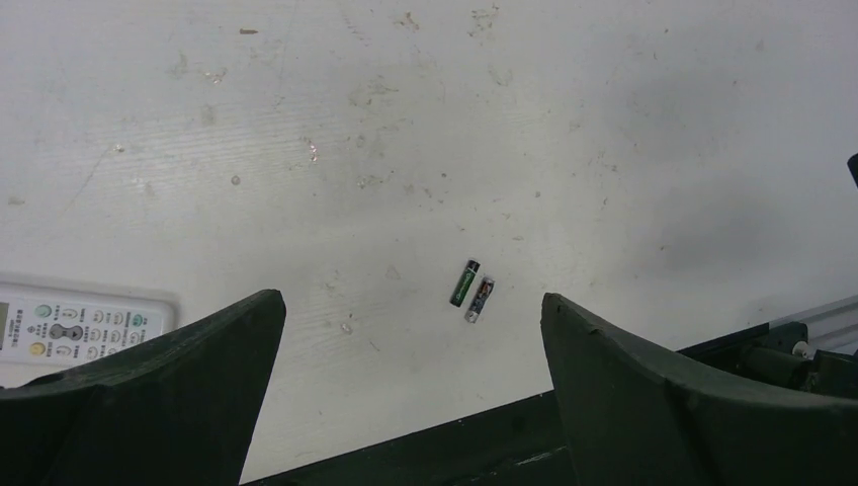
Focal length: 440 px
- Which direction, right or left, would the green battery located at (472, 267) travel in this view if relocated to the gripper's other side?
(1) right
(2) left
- 2
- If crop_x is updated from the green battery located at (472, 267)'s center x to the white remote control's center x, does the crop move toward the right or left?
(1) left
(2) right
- 1
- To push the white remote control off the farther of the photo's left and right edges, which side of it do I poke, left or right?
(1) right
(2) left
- 2
